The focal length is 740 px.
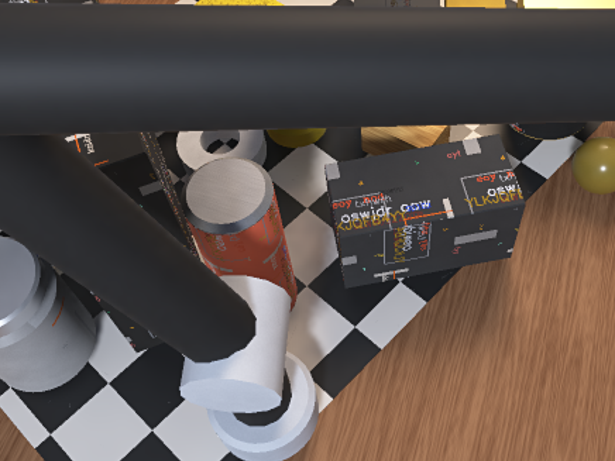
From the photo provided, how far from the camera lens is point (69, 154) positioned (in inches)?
10.52

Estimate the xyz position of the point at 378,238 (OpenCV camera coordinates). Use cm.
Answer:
(4.6, 0.5, 47.9)

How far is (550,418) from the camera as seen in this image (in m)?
0.468

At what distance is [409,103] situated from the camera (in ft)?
0.785

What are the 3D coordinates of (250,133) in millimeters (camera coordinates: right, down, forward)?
(-45, -77, 590)

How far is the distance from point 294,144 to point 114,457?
27.0cm

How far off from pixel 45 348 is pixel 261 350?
6.77 inches

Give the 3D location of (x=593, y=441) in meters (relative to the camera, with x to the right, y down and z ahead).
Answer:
(0.180, 0.133, 0.457)

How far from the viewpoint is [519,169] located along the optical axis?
1.872ft

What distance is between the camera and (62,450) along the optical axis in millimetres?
488

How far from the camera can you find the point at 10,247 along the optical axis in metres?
0.458

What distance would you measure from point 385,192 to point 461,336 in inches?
4.46

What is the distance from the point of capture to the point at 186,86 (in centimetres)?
22.4

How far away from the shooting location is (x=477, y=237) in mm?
498

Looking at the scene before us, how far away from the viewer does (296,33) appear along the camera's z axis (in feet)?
0.749
